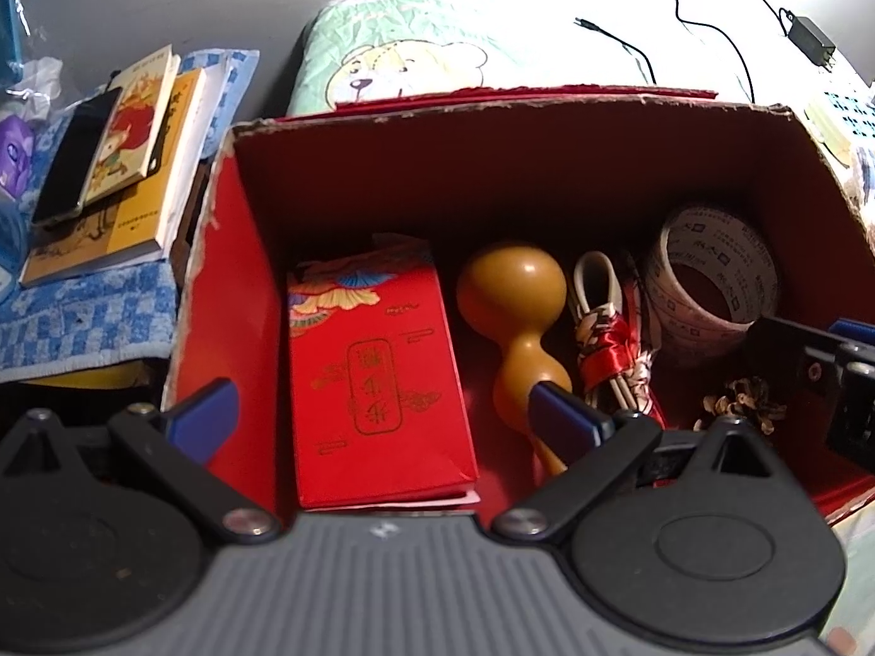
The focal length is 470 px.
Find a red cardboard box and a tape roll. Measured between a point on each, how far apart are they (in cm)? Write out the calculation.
Red cardboard box: at (378, 404), depth ≈ 21.1 cm
Tape roll: at (711, 242), depth ≈ 24.7 cm
Gap in the image plane ≈ 22.2 cm
Depth gap = 24.7 - 21.1 = 3.6 cm
Distance = sqrt(gap in the image plane^2 + depth gap^2) = sqrt(22.2^2 + 3.6^2) = 22.5 cm
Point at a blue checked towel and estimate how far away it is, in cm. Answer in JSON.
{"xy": [112, 316], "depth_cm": 33.3}
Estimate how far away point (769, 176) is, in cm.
20.1
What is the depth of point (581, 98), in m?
0.187
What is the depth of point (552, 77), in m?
0.399
